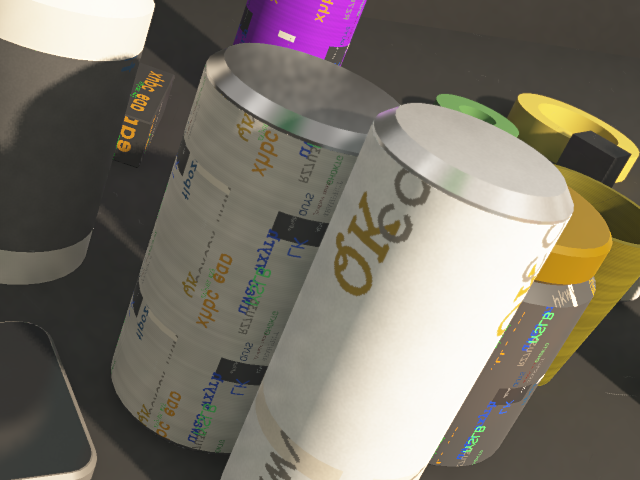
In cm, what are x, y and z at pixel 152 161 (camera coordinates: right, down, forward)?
(-8.8, -4.1, 44.6)

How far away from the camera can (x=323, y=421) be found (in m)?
0.218

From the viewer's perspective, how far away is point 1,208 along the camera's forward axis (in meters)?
0.301

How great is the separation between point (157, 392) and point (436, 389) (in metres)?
0.099

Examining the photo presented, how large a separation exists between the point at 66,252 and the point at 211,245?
0.108 meters

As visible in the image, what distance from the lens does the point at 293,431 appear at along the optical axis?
0.224 meters

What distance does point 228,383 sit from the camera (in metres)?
0.262

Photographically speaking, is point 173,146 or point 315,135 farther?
point 173,146

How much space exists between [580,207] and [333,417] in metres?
0.144

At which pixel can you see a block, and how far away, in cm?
[594,157], 64.7 cm

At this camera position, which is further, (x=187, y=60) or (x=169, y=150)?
(x=187, y=60)

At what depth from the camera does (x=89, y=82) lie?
0.287 meters

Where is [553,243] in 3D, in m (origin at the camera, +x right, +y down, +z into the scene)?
(0.055, 0.001, 0.202)

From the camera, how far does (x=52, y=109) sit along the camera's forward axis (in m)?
0.286

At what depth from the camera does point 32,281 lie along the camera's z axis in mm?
323

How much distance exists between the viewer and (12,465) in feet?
0.784

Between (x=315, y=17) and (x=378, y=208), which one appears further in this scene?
(x=315, y=17)

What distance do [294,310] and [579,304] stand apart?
0.111 meters
